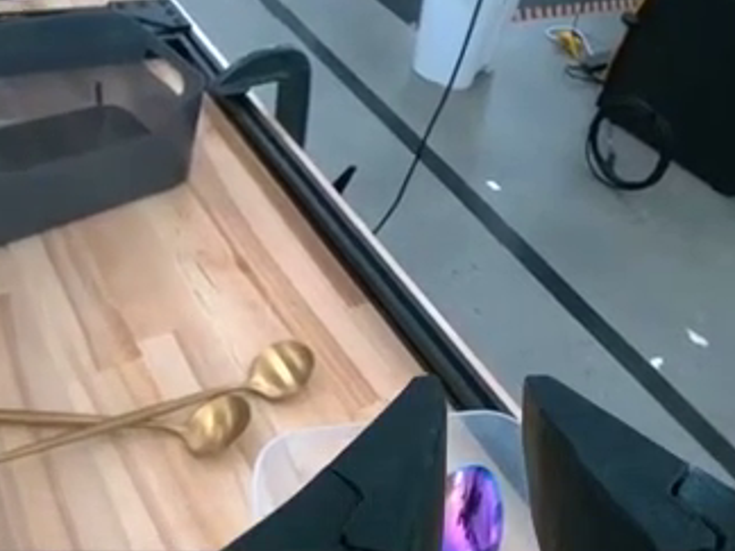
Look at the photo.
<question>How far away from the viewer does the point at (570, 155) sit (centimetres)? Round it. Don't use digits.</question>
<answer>two hundred thirty-two centimetres</answer>
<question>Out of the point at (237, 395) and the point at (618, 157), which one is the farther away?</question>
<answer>the point at (618, 157)</answer>
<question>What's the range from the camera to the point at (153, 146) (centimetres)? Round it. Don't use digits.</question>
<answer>fifty-three centimetres</answer>
